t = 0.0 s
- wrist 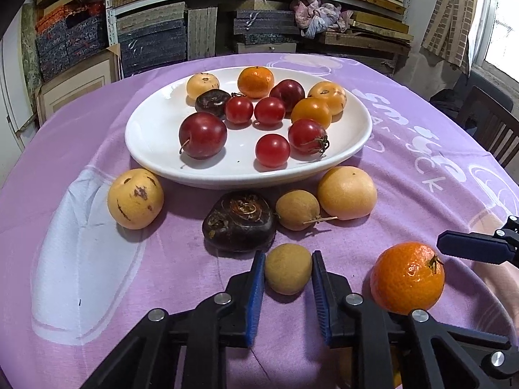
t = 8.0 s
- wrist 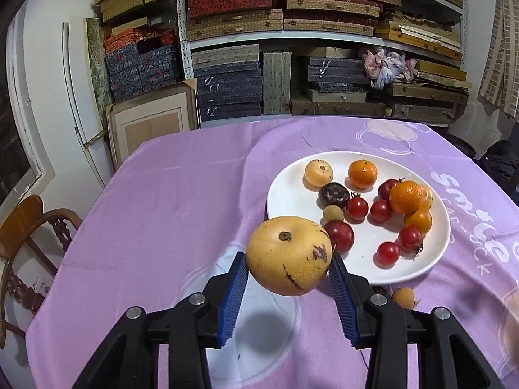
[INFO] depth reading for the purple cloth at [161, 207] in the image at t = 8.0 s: 333 mm
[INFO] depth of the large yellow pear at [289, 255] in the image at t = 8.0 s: 102 mm
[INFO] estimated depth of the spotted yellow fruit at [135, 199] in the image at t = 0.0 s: 114 mm
